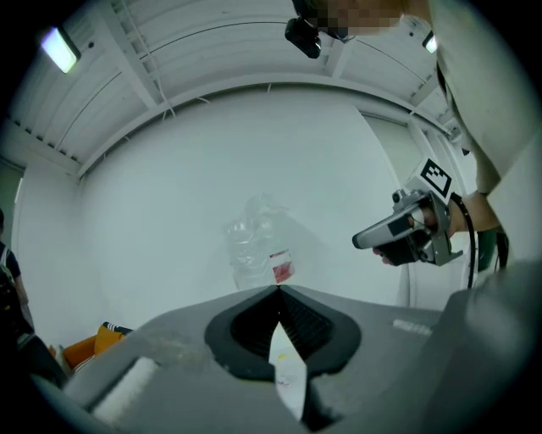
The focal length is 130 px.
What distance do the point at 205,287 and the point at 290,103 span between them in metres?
1.71

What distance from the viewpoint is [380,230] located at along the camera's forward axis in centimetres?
12.2

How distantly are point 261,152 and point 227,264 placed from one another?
814mm

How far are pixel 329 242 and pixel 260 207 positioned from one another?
1.820ft

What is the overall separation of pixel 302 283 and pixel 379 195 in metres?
0.92

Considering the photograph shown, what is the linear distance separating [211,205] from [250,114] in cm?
88.4

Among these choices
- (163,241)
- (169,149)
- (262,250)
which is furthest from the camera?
(169,149)

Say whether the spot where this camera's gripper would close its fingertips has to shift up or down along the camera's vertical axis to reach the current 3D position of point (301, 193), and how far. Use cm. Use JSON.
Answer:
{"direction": "up", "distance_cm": 22.4}

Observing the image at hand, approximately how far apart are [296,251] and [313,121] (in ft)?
3.65

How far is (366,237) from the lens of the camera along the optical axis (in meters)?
0.14

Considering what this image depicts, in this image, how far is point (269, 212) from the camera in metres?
0.48

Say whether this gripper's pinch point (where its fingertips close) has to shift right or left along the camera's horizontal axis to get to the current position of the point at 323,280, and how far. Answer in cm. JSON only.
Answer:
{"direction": "right", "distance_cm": 30.7}

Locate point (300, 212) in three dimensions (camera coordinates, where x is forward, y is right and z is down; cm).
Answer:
(81.2, 17.0, -4.4)

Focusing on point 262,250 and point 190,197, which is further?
point 190,197

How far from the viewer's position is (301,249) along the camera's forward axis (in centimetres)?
77.4

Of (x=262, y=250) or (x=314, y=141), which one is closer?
(x=262, y=250)

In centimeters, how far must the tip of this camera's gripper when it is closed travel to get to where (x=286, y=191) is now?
76.5

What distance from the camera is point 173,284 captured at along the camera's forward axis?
714 millimetres

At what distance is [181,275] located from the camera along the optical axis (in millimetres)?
726

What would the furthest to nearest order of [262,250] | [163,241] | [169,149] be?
[169,149], [163,241], [262,250]

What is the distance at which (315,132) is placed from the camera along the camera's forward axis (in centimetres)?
93.4

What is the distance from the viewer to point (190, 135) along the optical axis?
0.91 meters

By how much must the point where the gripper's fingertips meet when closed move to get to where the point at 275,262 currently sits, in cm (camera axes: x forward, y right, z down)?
(31.4, -0.2, 9.5)

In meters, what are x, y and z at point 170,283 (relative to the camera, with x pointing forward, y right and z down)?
(0.714, -0.741, 0.463)

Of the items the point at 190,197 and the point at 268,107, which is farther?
the point at 268,107

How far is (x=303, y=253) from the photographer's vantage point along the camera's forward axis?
0.77 meters

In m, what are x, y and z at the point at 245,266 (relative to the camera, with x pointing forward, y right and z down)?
(0.412, -0.097, 0.161)
